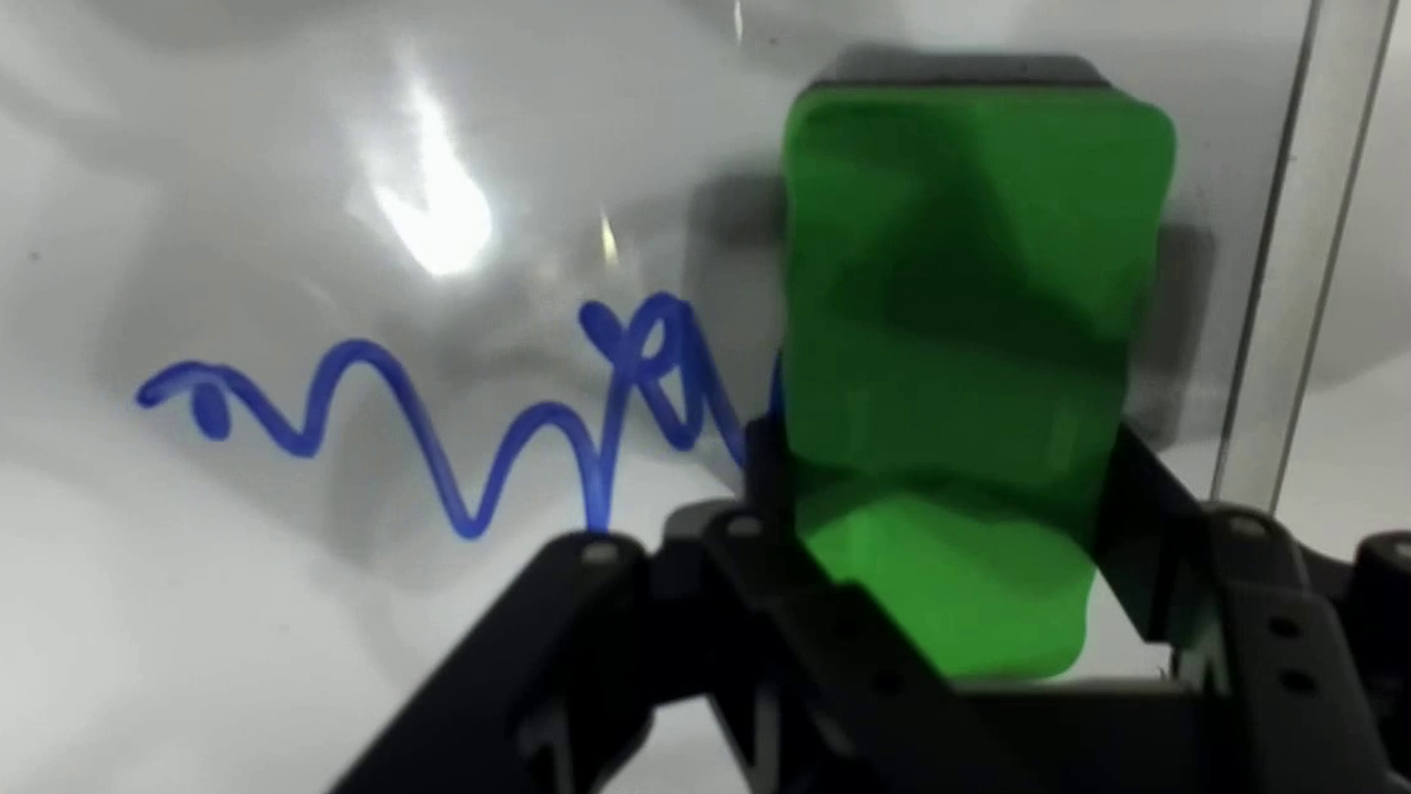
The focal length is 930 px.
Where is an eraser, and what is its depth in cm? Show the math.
Pixel: (972, 283)
Edges: (781, 357), (1128, 374)
Apparent size = √((1128 - 781)² + (374 - 357)²) = 347 px
Actual size ≈ 5.4 cm
Distance from the camera = focal length · actual size / apparent size = 930 · 5.4 / 347 = 14.5 cm
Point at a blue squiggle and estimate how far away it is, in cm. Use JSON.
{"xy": [425, 423], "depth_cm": 17.3}
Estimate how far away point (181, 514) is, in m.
0.179
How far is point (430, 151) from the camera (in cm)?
15.2
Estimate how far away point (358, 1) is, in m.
0.142
